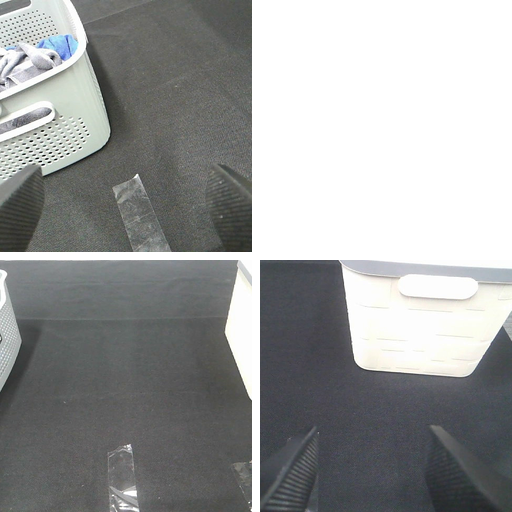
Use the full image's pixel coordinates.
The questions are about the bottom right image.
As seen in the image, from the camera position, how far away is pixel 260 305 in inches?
19.55

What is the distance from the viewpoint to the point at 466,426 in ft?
1.292

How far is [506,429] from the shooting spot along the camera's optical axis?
396 mm

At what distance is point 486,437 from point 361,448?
14.9 centimetres

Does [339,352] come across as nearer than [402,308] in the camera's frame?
No

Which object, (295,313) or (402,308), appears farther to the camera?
(295,313)

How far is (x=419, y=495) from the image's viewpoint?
0.335 metres

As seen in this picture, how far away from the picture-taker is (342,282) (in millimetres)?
553

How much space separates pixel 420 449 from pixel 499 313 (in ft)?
0.546

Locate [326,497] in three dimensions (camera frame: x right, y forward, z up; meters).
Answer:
(-0.061, 0.324, -0.113)

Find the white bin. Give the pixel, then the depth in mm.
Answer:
(434,329), 348 mm

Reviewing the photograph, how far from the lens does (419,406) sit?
40.6cm

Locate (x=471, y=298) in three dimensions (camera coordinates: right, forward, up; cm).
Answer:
(8.0, 30.7, 8.2)

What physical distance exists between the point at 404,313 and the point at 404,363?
3.74 inches

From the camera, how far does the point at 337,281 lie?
55.3 centimetres

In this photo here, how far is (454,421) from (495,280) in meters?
0.175

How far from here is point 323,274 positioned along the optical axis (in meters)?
0.562
